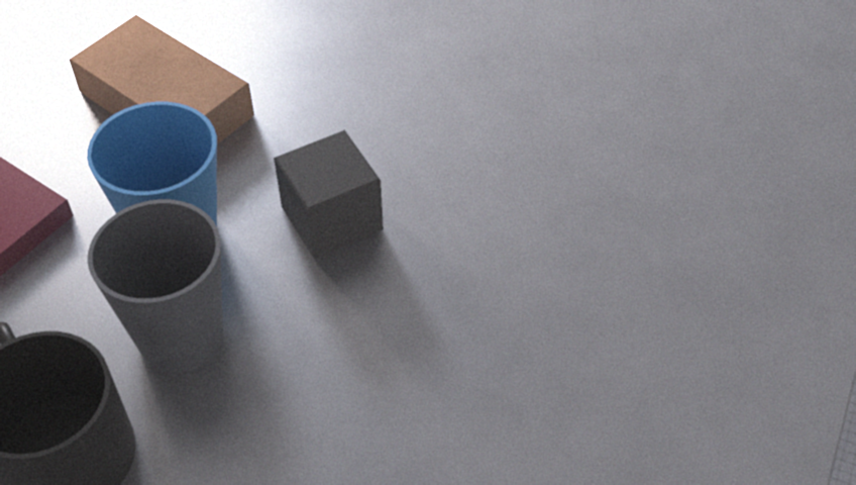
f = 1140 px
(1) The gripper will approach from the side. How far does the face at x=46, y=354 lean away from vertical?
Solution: 0 deg
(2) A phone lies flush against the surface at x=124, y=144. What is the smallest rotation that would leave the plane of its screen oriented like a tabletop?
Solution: 81 deg
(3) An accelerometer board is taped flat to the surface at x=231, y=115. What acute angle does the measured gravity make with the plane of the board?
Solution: 0 deg
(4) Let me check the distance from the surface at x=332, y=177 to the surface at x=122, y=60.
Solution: 23.3 centimeters
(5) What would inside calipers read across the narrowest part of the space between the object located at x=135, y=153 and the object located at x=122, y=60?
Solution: 3.0 centimeters
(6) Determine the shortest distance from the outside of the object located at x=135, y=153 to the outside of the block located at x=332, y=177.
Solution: 4.2 centimeters
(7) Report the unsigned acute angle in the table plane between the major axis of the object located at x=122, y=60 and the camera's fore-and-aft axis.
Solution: 50 deg
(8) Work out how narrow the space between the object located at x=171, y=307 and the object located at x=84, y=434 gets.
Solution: 2.7 centimeters
